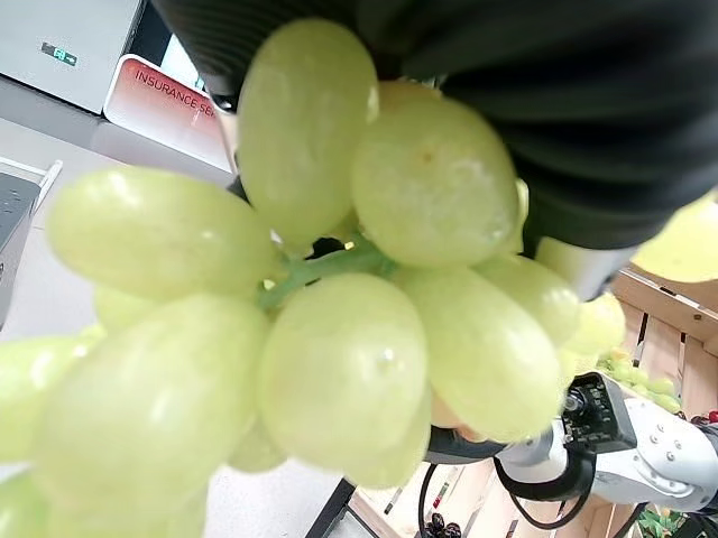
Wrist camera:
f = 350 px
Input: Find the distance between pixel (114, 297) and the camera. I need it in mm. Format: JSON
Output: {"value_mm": 67}
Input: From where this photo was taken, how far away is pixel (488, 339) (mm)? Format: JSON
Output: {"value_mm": 61}
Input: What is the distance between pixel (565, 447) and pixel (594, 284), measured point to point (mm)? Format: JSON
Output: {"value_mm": 230}
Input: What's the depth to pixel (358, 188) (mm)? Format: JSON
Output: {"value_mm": 61}
